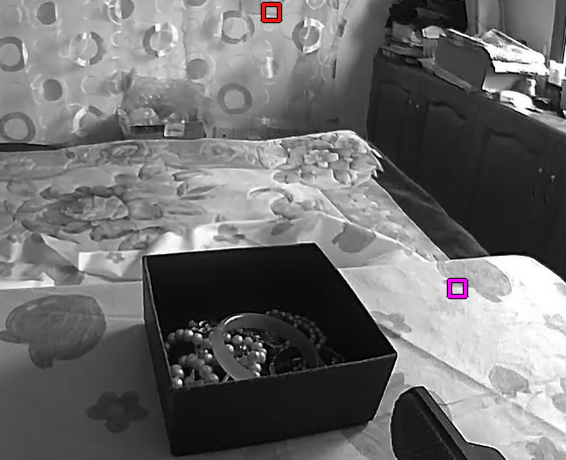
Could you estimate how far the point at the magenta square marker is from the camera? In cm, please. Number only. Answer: 45.3
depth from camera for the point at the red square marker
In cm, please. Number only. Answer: 204.3
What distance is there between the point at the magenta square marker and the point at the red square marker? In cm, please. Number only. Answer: 187.1
